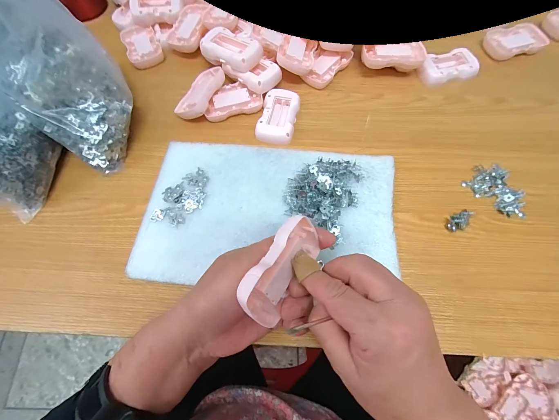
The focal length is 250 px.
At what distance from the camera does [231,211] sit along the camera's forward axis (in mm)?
304

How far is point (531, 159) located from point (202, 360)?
0.468 meters

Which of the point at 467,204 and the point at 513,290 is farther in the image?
the point at 467,204

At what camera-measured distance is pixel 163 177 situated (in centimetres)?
32.4

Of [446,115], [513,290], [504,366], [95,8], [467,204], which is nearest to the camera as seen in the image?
[513,290]

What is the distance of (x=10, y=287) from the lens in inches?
11.62

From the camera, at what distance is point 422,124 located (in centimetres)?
35.3

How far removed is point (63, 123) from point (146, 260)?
192 millimetres

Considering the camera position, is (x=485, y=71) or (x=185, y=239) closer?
(x=185, y=239)

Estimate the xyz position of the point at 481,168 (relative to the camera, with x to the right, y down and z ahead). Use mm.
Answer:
(267, -55, 324)

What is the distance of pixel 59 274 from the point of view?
0.297 meters

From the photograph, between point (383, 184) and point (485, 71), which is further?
point (485, 71)

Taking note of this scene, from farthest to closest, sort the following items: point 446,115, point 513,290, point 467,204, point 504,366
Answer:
point 504,366 > point 446,115 > point 467,204 > point 513,290

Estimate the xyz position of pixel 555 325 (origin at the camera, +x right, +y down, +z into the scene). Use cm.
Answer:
(29.3, 12.2, 26.1)

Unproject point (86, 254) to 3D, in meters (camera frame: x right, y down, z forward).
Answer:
(-0.234, 0.053, 0.299)

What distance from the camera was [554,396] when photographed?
663 mm

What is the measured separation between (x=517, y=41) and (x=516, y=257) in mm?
362

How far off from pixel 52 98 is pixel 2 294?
0.243 meters

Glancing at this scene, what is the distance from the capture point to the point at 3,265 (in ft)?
0.992

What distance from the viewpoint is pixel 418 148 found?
0.342m

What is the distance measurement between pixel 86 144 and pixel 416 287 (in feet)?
1.412

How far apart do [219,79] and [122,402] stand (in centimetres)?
38.2

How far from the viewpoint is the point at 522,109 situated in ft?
1.178
